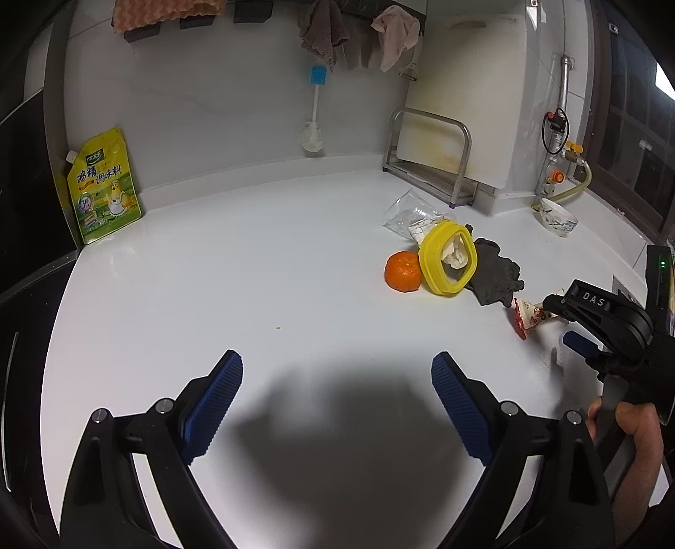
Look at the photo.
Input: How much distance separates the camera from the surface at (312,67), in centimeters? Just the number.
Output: 35.1
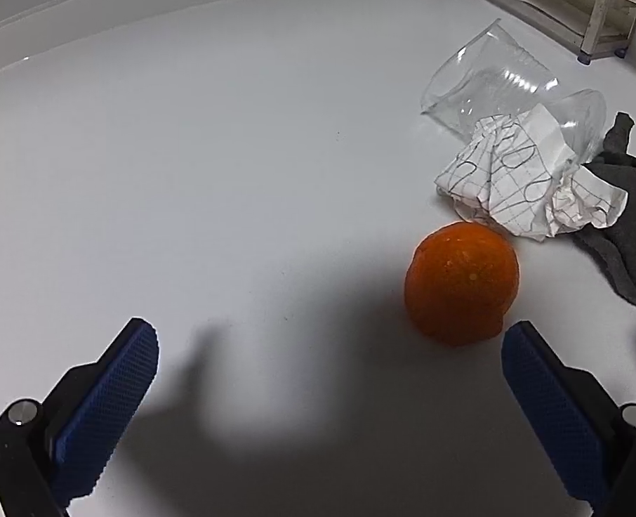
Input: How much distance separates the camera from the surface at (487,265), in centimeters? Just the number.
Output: 13.5
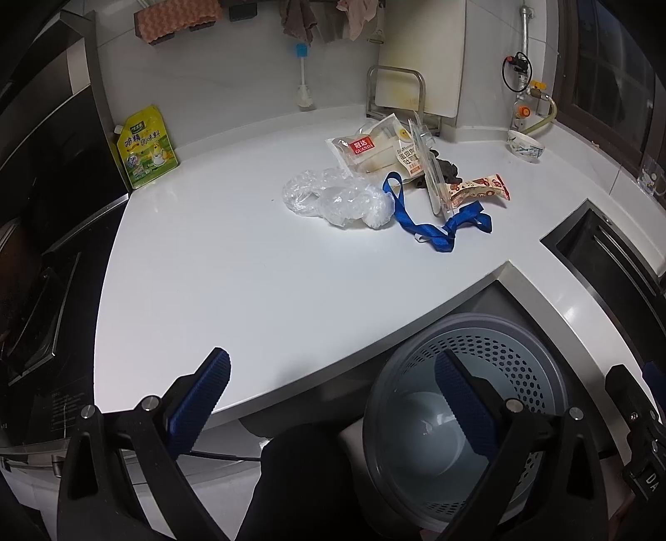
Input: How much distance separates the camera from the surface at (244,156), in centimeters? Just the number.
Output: 46.4
